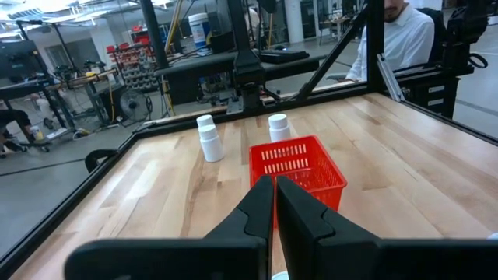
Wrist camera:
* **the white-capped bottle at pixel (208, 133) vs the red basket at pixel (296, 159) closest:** red basket
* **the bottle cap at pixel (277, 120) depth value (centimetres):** 48.0
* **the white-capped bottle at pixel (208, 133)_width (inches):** 1.6
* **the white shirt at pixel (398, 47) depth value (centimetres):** 88.8
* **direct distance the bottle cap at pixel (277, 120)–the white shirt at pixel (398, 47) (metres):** 0.693
